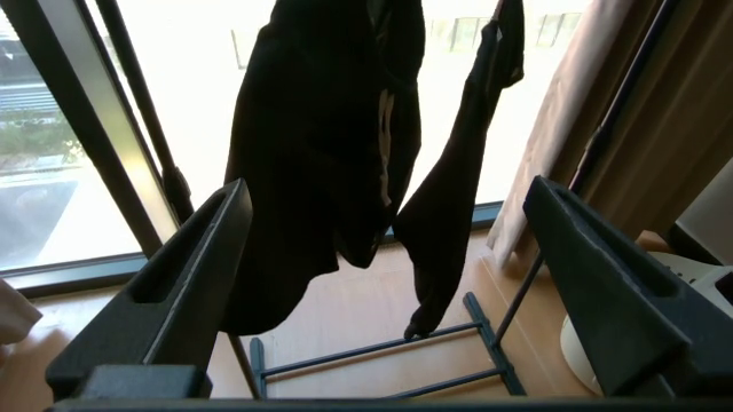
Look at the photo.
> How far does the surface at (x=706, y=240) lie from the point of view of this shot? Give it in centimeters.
~140.4 cm
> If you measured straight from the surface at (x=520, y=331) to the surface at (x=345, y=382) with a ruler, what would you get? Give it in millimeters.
~627 mm
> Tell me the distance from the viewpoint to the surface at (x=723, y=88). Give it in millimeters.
~970 mm
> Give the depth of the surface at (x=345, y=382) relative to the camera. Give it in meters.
~1.144 m
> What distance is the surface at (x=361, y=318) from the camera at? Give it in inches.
~50.9 in
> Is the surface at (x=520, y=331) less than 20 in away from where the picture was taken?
no
